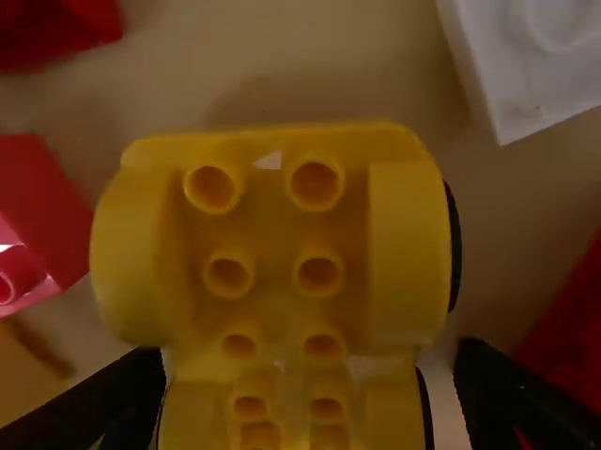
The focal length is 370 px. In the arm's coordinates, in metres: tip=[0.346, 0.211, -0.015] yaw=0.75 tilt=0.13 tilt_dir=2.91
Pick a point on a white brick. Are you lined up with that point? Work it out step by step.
White brick: at (526, 67)
Spot straight below the gripper: (310, 361)
Offset right in the picture ≈ 0.036 m
Offset up in the picture ≈ 0.070 m
Picture right, in the arm's axes = (cos(yaw), sin(yaw)) = (cos(0.75), sin(0.75)) = (0.732, 0.682)
Picture up, in the arm's axes = (-sin(yaw), cos(yaw)) = (-0.682, 0.732)
Move = offset right × picture right + offset up × picture up = 0.036 × (0.732, 0.682) + 0.070 × (-0.682, 0.732) = (-0.021, 0.076) m
Goal = tip + move = (0.346, 0.211) + (-0.021, 0.076) = (0.325, 0.287) m
Length of the move = √((-0.021)² + 0.076²) = 0.079 m
Lined up (within 0.02 m)? 0.079 ≥ 0.02, so no
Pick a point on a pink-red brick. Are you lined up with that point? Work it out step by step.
Pink-red brick: at (47, 217)
Spot straight below the gripper: (310, 361)
Offset right in the picture ≈ -0.057 m
Offset up in the picture ≈ 0.040 m
Picture right, in the arm's axes = (cos(yaw), sin(yaw)) = (cos(0.75), sin(0.75)) = (0.732, 0.682)
Picture up, in the arm's axes = (-sin(yaw), cos(yaw)) = (-0.682, 0.732)
Move = offset right × picture right + offset up × picture up = -0.057 × (0.732, 0.682) + 0.040 × (-0.682, 0.732) = (-0.069, -0.010) m
Goal = tip + move = (0.346, 0.211) + (-0.069, -0.010) = (0.277, 0.201) m
Length of the move = √((-0.069)² + (-0.010)²) = 0.070 m
Lined up (within 0.02 m)? 0.070 ≥ 0.02, so no
